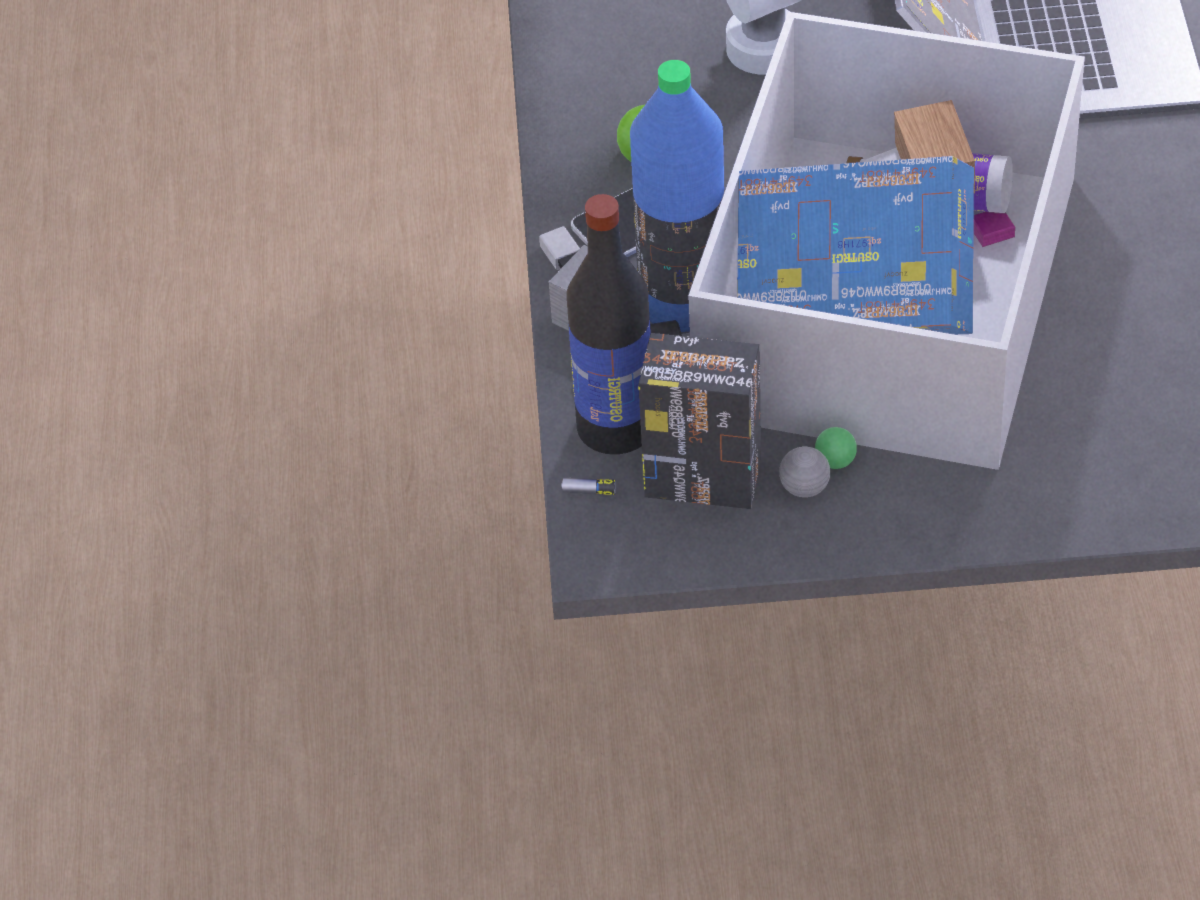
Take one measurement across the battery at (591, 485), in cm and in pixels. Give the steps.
Actual span ≈ 5.1 cm
Endpoints: (561, 484), (615, 487)
Apparent span = sqrt((615 - 561)^2 + (487 - 484)^2) = 54 px
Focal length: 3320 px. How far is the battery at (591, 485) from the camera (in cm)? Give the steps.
Distance = focal length * actual span / apparent span = 3320 * 5.1 / 54 = 313.6 cm
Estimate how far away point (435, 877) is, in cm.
385.5
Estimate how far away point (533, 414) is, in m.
4.310
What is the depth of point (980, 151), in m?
3.402
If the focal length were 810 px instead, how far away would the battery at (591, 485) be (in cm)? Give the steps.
Distance = focal length * actual span / apparent span = 810 * 5.1 / 54 = 76.5 cm
